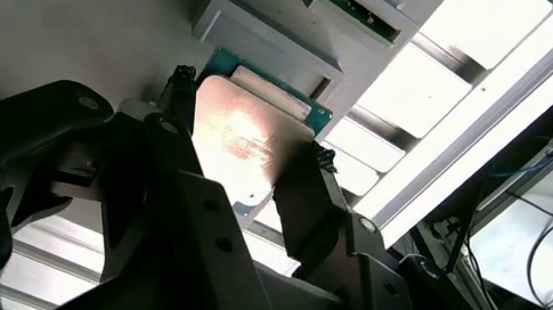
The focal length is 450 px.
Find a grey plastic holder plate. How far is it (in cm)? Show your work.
Position in the image: (228, 24)
Edges: (203, 12), (338, 81)
Size in the image = sqrt((338 - 203)**2 + (81 - 12)**2) = 152 px
True size ~ 5.6 cm
Distance from the camera = focal length * true size / size in the image = 450 * 5.6 / 152 = 16.6 cm
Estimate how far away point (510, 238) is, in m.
1.194
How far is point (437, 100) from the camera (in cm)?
19.5
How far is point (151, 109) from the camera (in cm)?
12.3
